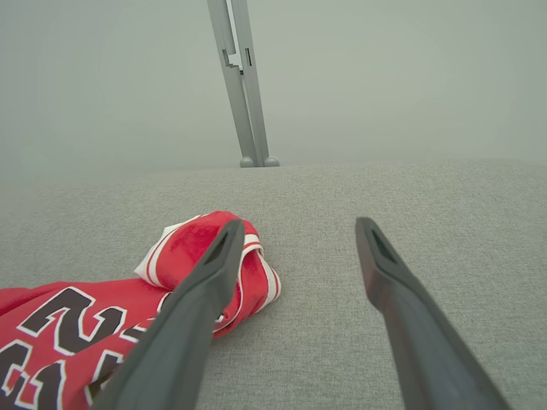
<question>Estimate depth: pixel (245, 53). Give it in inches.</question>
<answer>24.0 in</answer>
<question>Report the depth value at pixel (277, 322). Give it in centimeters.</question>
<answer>22.8 cm</answer>
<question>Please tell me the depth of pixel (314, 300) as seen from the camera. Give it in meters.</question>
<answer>0.238 m</answer>
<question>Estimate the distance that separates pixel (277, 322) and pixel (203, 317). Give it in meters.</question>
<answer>0.170 m</answer>
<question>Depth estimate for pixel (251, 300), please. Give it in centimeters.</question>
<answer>20.7 cm</answer>
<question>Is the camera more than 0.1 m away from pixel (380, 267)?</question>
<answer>No</answer>
